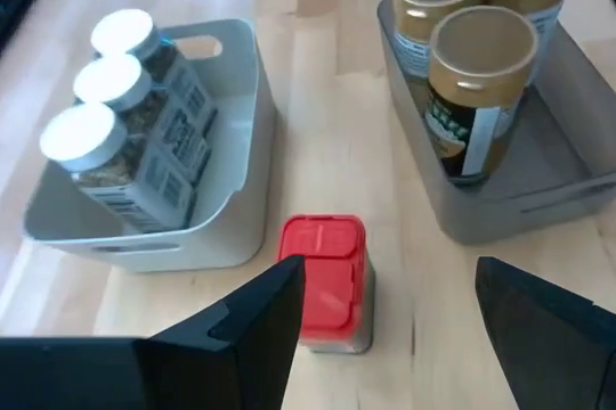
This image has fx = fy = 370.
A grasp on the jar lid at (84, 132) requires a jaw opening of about 0.043 m.
